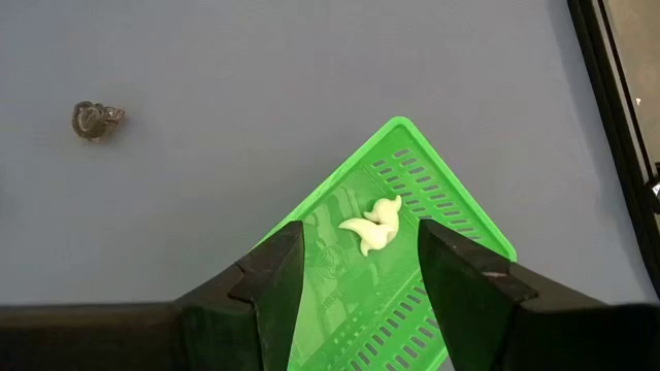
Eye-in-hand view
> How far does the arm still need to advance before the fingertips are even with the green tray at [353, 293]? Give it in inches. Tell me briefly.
3.3 inches from the fingertips.
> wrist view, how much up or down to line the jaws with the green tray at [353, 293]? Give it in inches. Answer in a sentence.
Go 3.4 inches down.
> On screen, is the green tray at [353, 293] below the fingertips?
Yes.
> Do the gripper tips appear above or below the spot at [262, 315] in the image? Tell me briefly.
In the image, the gripper tips are above the spot at [262, 315].
